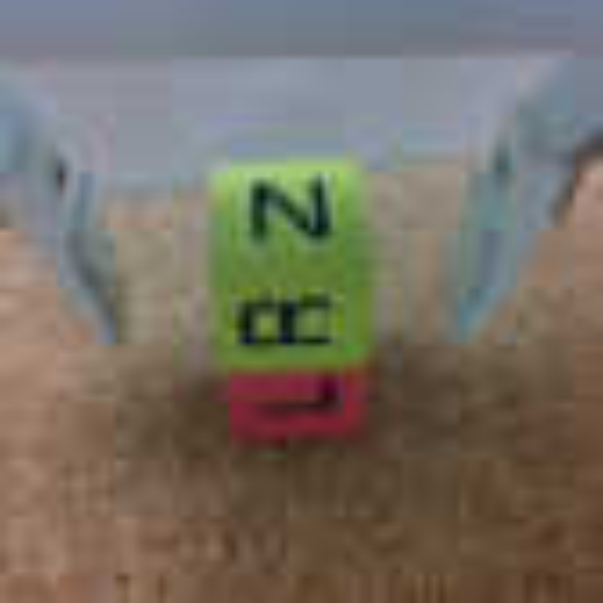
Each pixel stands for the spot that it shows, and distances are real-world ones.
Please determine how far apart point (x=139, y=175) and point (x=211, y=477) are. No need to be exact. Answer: About 13 cm, straight-line.
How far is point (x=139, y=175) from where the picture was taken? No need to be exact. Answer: Approximately 28 cm.
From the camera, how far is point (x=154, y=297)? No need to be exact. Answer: The camera is 24 cm from point (x=154, y=297).
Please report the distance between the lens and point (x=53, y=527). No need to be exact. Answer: 19 cm.
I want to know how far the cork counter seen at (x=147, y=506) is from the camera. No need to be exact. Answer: About 19 cm from the camera.
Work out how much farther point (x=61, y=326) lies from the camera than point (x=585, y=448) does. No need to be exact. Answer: By about 4 cm.
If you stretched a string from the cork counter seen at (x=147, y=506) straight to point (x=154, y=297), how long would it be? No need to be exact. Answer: Straight line: 8 cm.
